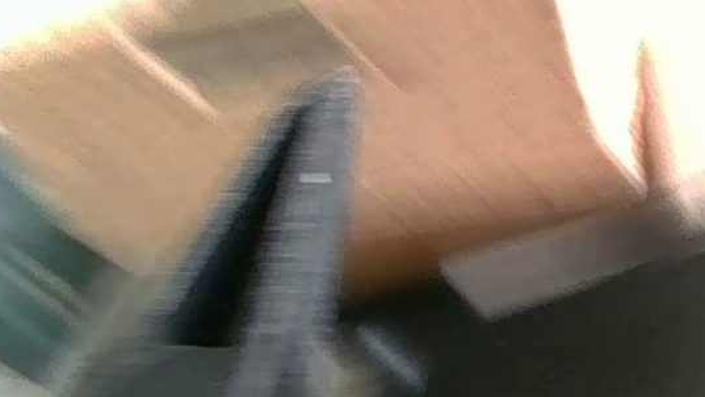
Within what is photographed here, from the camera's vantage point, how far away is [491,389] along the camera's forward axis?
46.5 centimetres

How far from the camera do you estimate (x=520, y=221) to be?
18.88 inches

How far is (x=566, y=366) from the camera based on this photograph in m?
0.458

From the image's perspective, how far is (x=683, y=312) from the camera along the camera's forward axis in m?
0.451

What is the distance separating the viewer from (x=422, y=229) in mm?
479

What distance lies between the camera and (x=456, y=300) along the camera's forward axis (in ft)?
1.660

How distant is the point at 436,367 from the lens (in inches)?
19.01

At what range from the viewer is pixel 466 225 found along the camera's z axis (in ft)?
1.567

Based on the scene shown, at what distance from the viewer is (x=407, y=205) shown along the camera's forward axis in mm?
455
